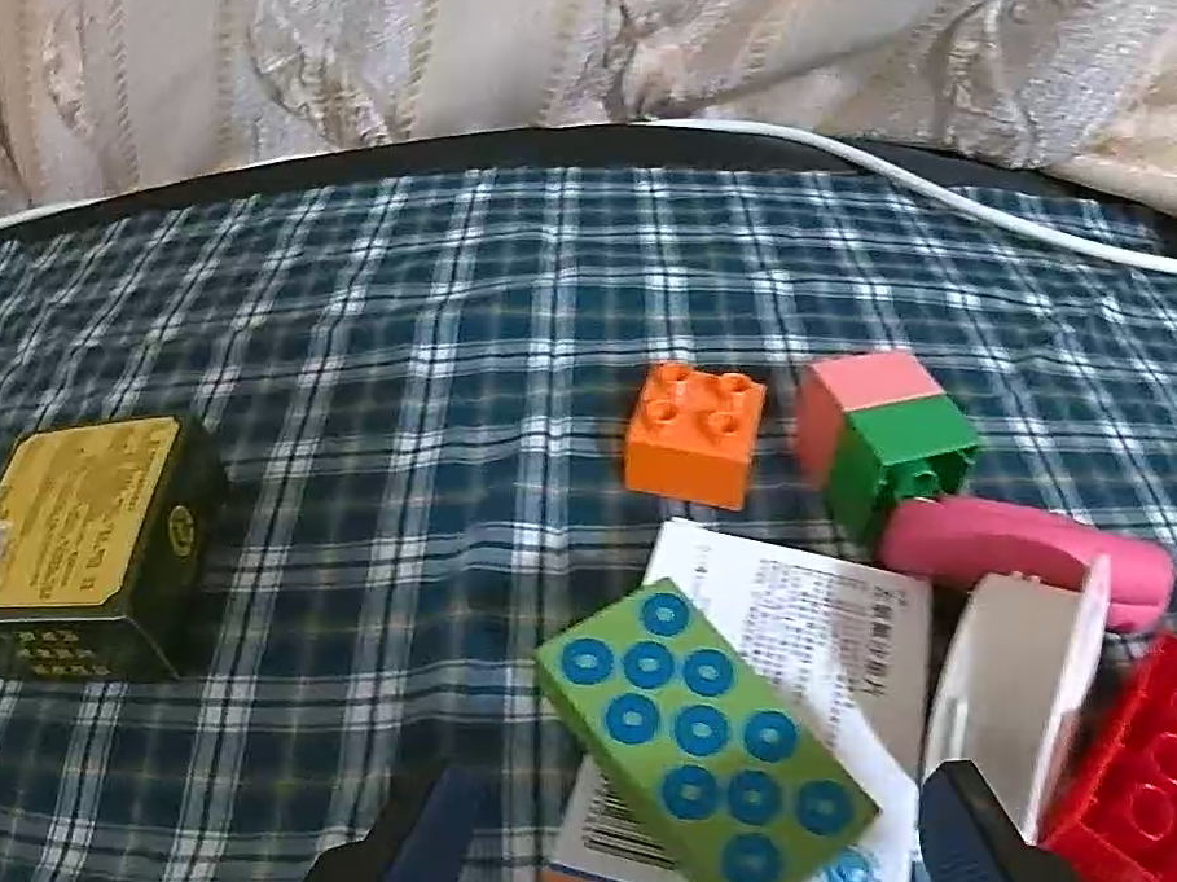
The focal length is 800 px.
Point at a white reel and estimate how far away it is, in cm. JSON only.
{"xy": [1013, 685], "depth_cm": 12.6}
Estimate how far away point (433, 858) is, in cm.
9.4
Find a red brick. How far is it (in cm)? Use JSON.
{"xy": [1155, 776], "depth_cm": 14.7}
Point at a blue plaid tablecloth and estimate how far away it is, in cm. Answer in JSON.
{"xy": [301, 407], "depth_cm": 22.4}
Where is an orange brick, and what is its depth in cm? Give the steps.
Position in the image: (695, 433)
Edges: (630, 420), (755, 448)
Span in pixels = sqrt((755 - 630)^2 + (448 - 420)^2) = 128 px
Real span ≈ 3.3 cm
Depth = focal length * real span / span in pixels = 800 * 3.3 / 128 = 20.6 cm
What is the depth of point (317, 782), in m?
0.154
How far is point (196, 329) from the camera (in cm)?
24.5
